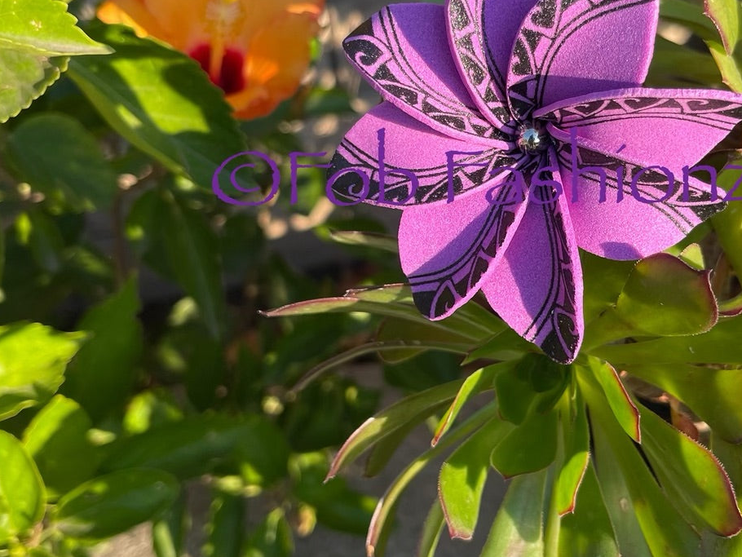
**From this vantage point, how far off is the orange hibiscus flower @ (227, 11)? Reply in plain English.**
The z-distance from the camera to the orange hibiscus flower @ (227, 11) is 40.7 cm.

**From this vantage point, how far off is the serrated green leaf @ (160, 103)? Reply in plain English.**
The z-distance from the camera to the serrated green leaf @ (160, 103) is 37.5 cm.

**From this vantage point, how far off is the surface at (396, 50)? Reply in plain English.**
The z-distance from the camera to the surface at (396, 50) is 27.5 cm.

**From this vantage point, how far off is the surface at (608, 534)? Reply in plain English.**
The z-distance from the camera to the surface at (608, 534) is 32.4 cm.

